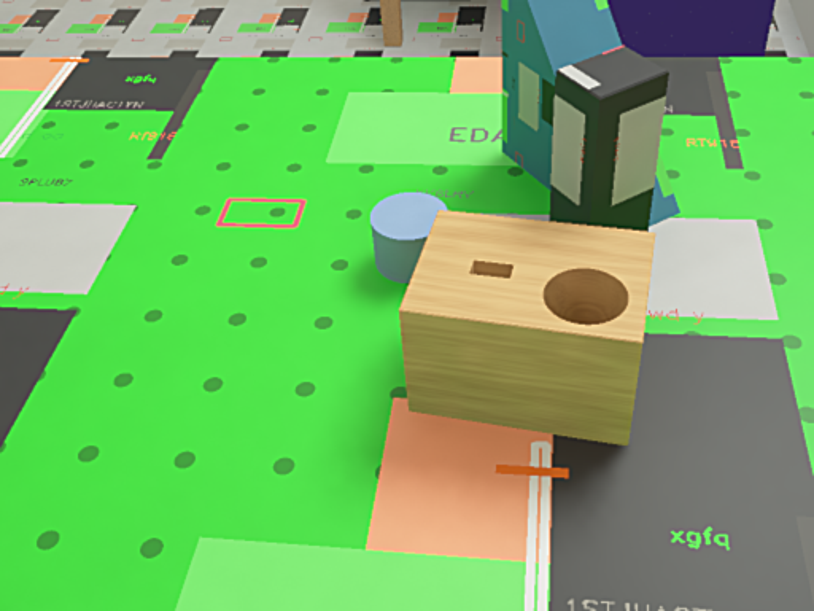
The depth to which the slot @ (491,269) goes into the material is 0.7 centimetres.
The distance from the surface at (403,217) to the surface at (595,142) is 11.1 centimetres.
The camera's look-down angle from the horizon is 42°.
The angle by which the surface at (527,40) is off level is 90°.
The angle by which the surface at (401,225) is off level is 0°.
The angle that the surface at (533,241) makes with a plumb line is 90°.
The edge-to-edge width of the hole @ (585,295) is 3.3 centimetres.
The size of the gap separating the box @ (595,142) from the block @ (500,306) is 1.6 centimetres.
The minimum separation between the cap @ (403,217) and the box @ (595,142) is 4.9 centimetres.
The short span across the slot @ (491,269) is 0.9 centimetres.
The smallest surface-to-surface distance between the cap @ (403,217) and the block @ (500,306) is 2.2 centimetres.
